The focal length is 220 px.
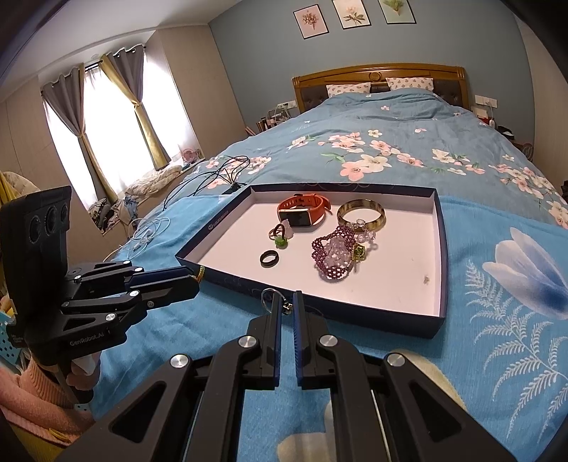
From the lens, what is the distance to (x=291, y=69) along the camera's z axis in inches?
72.02

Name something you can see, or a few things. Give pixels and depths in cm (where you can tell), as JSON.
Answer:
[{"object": "orange watch", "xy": [304, 211], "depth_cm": 26.7}, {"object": "shallow navy box tray", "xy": [440, 249], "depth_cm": 16.9}, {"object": "small metal key ring", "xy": [268, 297]}, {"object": "small green charm", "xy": [280, 242], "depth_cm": 26.2}, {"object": "brown bangle", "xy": [360, 215]}, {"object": "black ring", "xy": [269, 258]}]

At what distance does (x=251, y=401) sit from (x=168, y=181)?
234.5 centimetres

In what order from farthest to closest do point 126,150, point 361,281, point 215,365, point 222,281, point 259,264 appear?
point 126,150, point 259,264, point 222,281, point 361,281, point 215,365

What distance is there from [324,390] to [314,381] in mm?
85

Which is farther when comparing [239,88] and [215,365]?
[239,88]

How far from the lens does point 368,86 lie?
1.485 meters

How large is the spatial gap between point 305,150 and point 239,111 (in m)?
2.521

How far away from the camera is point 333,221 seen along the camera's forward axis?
27.7 cm

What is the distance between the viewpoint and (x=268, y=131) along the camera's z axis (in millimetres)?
1367

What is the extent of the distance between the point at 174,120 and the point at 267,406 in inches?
112.81

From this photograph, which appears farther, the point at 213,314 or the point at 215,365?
the point at 213,314

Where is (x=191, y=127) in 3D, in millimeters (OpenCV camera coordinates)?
(-1070, -1356, 2051)

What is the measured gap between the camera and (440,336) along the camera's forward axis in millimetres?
128

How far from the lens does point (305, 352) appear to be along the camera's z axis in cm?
7.5

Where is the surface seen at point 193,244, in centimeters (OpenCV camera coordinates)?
(-12.7, -0.3, 28.4)

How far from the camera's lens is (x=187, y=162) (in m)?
2.292

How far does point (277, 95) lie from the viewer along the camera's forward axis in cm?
215.4
